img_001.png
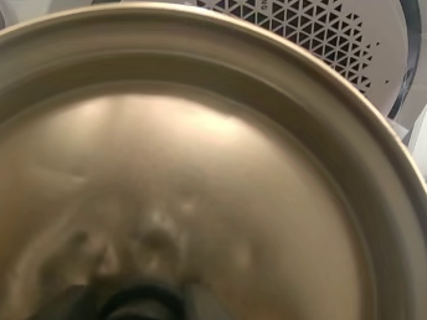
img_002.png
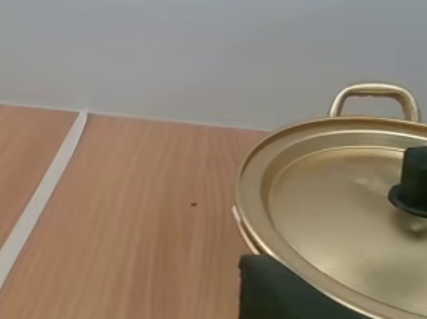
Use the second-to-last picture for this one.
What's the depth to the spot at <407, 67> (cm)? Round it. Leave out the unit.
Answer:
106
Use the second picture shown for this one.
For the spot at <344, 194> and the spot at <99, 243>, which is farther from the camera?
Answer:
spot at <99, 243>
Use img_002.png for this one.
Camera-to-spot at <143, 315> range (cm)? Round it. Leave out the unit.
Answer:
31
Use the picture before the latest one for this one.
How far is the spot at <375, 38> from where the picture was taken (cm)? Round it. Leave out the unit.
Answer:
100
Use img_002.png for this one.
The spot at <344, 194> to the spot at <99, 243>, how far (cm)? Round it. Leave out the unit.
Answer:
15
